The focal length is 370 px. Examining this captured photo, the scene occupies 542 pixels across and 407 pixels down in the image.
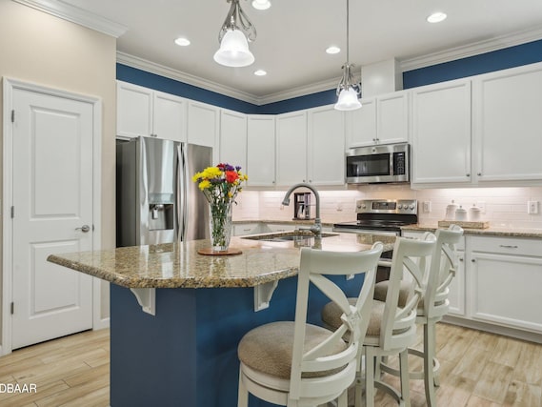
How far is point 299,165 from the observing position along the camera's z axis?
195 inches

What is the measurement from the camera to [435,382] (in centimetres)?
237

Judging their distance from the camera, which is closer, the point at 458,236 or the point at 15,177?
the point at 458,236

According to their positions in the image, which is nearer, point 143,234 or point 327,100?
point 143,234

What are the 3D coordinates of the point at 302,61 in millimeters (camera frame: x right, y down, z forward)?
(371, -1685, 4347)

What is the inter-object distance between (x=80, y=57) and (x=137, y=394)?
9.37 feet

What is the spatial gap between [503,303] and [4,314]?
411cm

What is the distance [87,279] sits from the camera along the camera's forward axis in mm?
3270

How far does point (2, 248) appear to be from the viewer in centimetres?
277

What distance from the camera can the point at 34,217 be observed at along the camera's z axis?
9.69 feet

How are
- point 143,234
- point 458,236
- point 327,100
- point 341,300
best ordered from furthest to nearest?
1. point 327,100
2. point 143,234
3. point 458,236
4. point 341,300

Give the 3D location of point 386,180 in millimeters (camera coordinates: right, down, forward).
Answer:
(1289, -256, 4117)

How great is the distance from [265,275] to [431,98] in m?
3.34

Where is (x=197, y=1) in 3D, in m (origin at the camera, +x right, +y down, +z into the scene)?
(-0.61, -1.69, 3.04)

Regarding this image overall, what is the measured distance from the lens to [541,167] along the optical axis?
3.25m

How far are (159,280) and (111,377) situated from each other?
1134mm

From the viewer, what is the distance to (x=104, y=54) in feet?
11.2

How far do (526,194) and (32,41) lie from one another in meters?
4.63

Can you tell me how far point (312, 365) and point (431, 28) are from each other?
347 cm

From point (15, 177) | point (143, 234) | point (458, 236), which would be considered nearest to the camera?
point (458, 236)

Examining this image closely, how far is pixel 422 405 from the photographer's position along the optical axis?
7.04 ft

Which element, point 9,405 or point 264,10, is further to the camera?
point 264,10

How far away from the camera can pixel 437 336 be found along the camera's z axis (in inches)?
127
